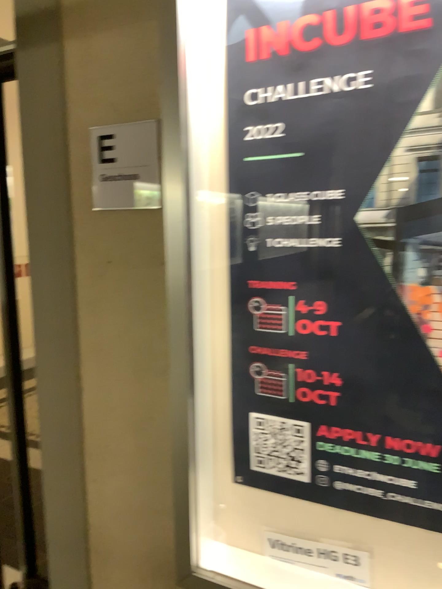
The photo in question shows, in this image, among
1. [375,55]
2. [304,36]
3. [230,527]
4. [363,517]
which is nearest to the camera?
[375,55]

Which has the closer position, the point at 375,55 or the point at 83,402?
the point at 375,55

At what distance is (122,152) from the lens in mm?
1262

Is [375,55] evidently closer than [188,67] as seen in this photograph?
Yes

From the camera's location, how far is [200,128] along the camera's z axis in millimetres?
1089

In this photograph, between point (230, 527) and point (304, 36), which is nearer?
point (304, 36)

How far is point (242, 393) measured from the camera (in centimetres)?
115

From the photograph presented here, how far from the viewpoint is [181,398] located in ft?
3.58

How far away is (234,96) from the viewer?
1.07 meters

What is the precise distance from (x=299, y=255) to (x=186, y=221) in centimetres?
25

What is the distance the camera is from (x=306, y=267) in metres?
1.05

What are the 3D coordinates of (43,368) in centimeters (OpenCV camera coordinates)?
(-53, 24, 148)

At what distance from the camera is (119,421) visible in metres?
1.38

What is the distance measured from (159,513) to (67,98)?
1.15 m

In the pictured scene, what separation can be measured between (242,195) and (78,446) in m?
0.91

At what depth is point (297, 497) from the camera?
1.12 m

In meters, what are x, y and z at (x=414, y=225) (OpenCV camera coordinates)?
(0.37, -0.12, 0.93)

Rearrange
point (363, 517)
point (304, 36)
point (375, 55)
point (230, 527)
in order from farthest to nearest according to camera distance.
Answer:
point (230, 527)
point (363, 517)
point (304, 36)
point (375, 55)

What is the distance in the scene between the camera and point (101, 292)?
4.45 feet

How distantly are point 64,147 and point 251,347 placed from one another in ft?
2.46

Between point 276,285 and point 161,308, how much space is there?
0.31 m

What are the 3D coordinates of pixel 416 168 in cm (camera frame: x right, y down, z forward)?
(36, -22, 92)

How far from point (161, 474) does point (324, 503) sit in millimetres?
459
